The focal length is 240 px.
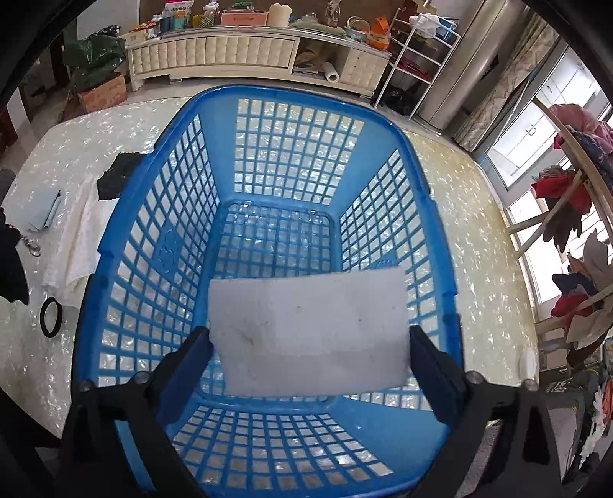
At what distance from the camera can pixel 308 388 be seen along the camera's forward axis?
3.61 inches

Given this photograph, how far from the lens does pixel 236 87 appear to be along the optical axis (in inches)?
5.70

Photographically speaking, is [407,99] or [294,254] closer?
[294,254]

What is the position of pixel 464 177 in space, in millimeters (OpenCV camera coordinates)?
(346, -184, 411)

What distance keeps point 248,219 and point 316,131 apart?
0.377 ft

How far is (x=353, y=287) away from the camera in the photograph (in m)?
0.10

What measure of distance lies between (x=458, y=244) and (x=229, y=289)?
34.3 cm

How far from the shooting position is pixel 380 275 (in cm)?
10.0

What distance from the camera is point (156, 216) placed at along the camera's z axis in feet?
0.40

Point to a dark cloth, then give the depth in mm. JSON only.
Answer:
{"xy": [116, 177], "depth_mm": 220}

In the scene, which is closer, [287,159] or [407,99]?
[287,159]

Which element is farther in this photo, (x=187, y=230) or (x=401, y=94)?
(x=401, y=94)

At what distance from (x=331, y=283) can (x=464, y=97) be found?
1927 millimetres

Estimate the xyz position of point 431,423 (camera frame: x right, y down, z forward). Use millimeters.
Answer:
(63, 83, 85)

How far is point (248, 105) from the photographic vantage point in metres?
0.16

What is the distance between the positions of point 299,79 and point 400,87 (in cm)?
79.5

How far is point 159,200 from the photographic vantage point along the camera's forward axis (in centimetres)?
11.6

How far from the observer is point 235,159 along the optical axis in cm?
20.5
